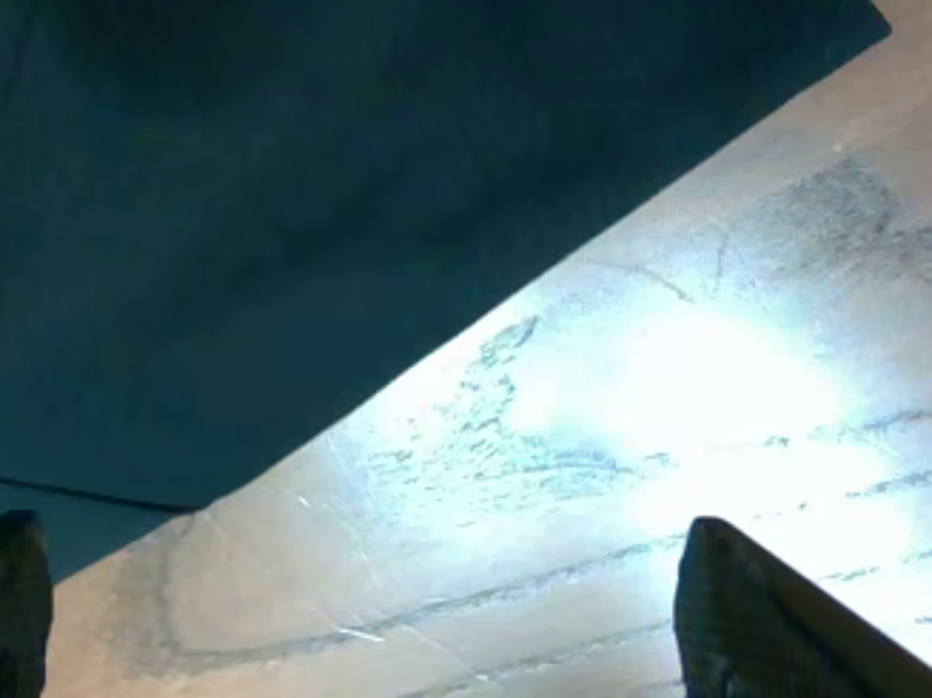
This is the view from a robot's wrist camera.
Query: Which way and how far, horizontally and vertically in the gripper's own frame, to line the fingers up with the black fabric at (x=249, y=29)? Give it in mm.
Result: 19 mm to the left; 42 mm up
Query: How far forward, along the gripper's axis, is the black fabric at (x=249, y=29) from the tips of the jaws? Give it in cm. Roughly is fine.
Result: 8 cm
